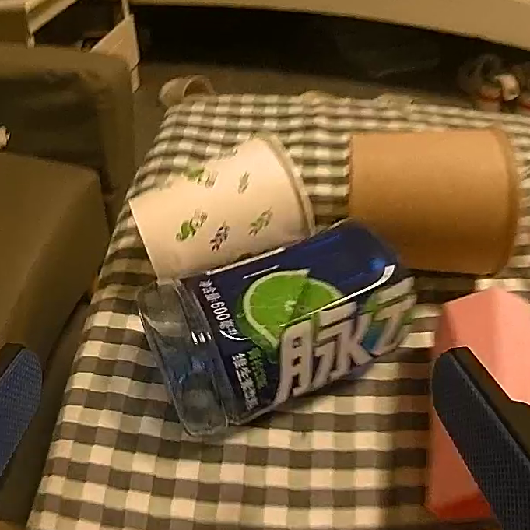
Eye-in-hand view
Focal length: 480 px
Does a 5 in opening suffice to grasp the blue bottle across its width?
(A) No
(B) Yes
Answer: B
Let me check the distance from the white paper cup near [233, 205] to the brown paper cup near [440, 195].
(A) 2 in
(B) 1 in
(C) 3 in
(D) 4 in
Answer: D
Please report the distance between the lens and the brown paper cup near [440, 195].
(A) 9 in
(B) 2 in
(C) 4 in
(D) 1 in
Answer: A
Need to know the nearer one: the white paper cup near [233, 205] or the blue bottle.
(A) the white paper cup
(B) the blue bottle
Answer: B
